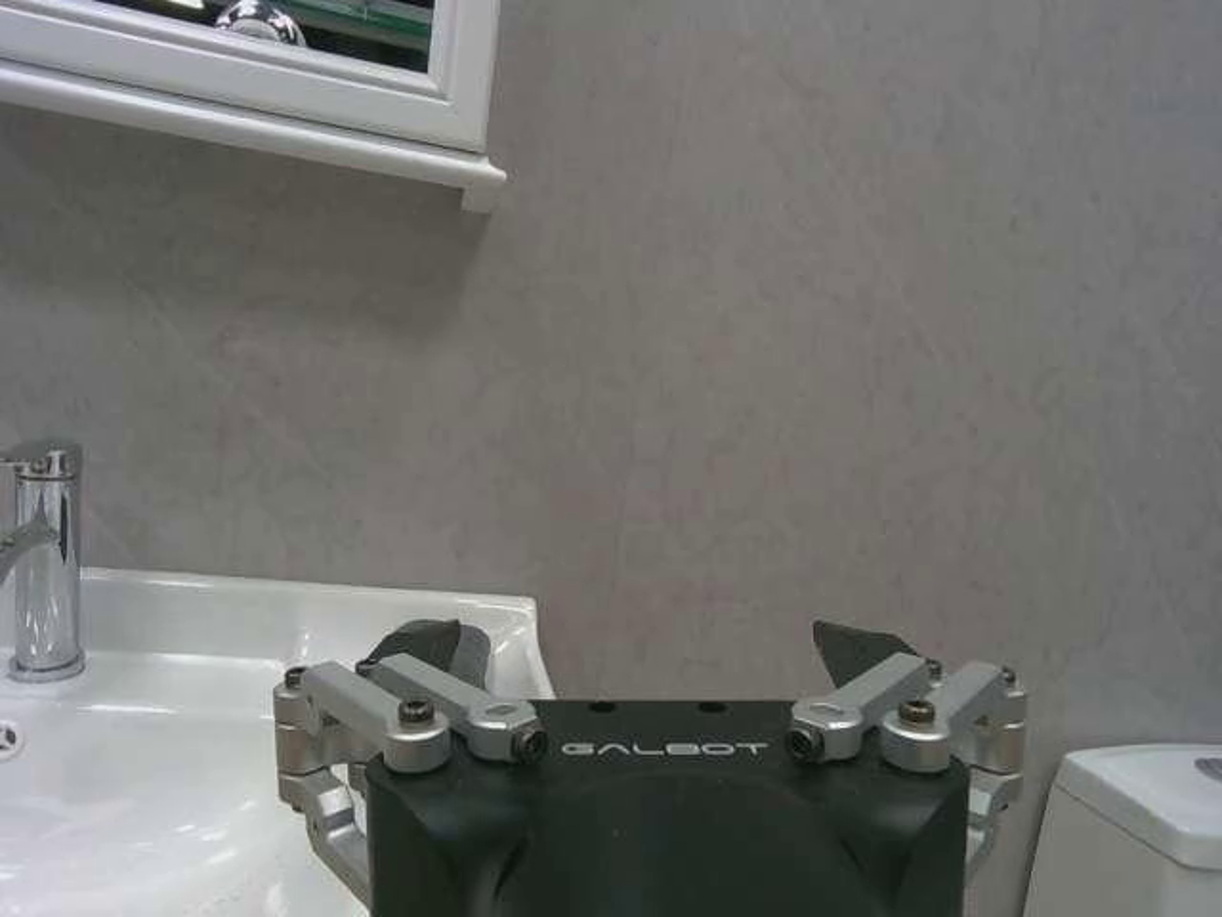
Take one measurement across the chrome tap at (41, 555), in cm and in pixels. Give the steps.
True size ≈ 19.3 cm
Endpoints: (39, 442), (44, 681)
Apparent size = sqrt((44 - 39)^2 + (681 - 442)^2) = 239 px
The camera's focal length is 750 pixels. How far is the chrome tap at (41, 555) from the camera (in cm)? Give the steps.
Depth = focal length * true size / apparent size = 750 * 19.3 / 239 = 60.6 cm
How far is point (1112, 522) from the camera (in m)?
0.878
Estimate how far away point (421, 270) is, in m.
0.680
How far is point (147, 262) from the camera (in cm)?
62.9
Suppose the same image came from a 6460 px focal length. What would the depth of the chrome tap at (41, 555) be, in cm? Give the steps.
Depth = focal length * true size / apparent size = 6460 * 19.3 / 239 = 521.7 cm
